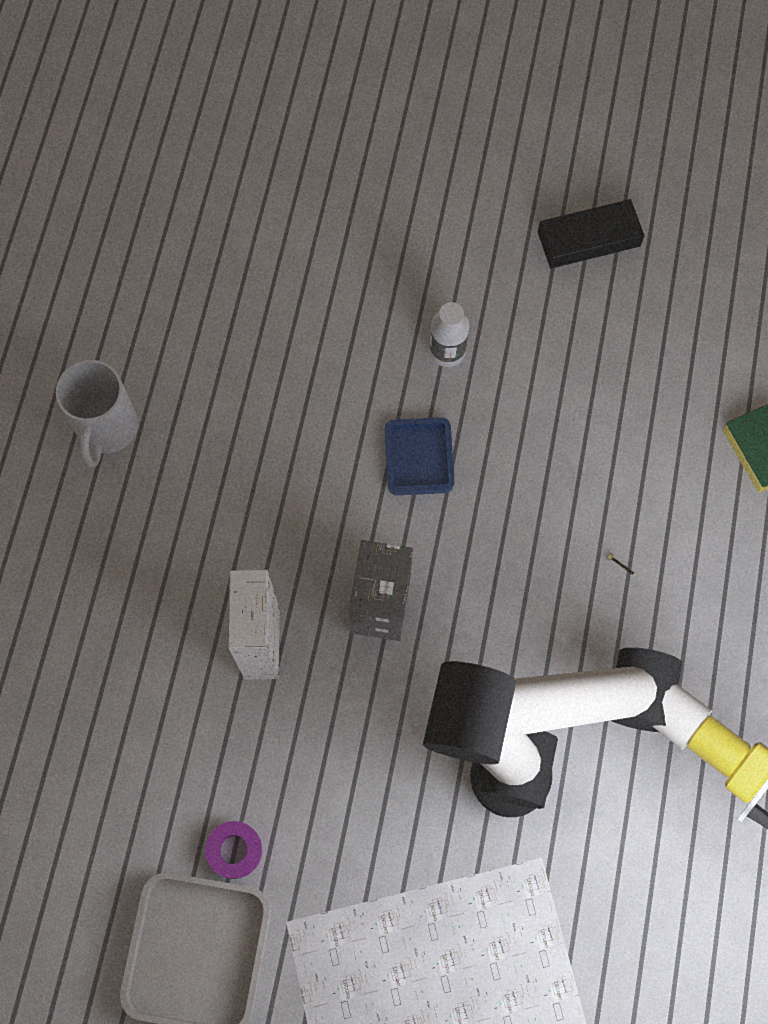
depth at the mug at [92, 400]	5.5 ft
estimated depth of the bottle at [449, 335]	5.3 ft
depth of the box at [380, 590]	4.8 ft
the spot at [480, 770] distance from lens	4.9 ft
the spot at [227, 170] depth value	5.8 ft
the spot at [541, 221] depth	5.6 ft
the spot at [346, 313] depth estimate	5.6 ft
